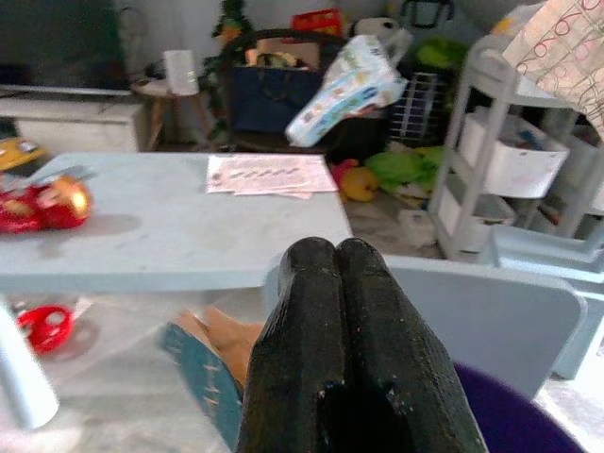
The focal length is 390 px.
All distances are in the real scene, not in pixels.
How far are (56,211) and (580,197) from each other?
141.3cm

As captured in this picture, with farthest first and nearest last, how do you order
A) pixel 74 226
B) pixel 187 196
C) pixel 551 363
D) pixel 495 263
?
pixel 495 263 → pixel 187 196 → pixel 74 226 → pixel 551 363

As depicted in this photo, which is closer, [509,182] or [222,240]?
[222,240]

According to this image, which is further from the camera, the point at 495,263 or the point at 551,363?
the point at 495,263

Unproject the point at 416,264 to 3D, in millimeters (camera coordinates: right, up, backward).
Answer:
(125, -42, -433)

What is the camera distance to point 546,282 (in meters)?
0.44

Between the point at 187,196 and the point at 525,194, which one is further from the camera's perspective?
the point at 525,194

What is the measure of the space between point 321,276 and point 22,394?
3.291 ft

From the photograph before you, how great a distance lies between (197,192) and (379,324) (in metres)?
0.87

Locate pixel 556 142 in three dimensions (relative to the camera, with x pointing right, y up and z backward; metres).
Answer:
(0.771, 0.260, -1.175)

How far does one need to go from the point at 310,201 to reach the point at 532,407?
61.3cm

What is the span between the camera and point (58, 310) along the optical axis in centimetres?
106.0

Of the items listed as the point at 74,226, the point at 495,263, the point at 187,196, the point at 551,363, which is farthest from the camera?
the point at 495,263

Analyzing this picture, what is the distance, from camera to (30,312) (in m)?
1.03

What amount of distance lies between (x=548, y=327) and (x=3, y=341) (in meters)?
0.92

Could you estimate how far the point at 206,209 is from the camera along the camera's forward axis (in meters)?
0.83

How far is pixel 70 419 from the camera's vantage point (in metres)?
0.89

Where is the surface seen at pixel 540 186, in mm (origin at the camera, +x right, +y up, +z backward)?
(717, 126, -1169)

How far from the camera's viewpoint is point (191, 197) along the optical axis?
34.14 inches

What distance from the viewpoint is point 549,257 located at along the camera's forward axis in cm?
106.3

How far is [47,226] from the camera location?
715mm

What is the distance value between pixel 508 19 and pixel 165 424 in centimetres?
148.6

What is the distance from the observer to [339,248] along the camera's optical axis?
94 millimetres
